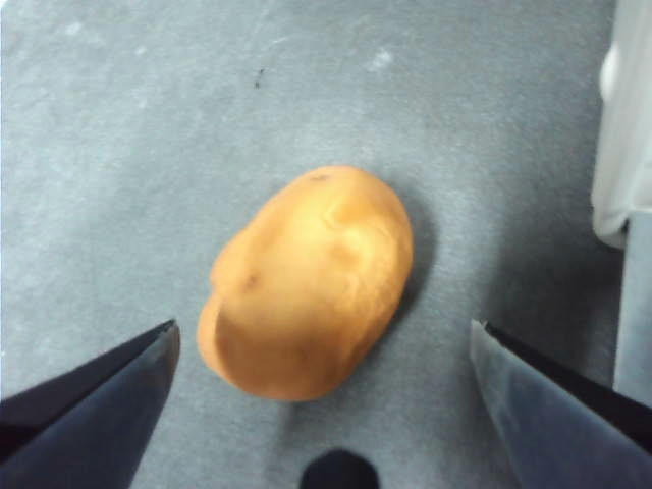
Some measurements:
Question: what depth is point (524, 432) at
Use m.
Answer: Approximately 0.109 m.

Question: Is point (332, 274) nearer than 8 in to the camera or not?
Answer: Yes.

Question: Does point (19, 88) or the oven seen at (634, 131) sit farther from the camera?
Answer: Point (19, 88) is the farther one.

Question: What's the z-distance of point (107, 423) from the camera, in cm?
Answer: Its depth is about 9.4 cm.

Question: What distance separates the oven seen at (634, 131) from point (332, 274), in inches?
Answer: Just about 3.5 in.

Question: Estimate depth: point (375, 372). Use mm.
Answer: It's 171 mm away.

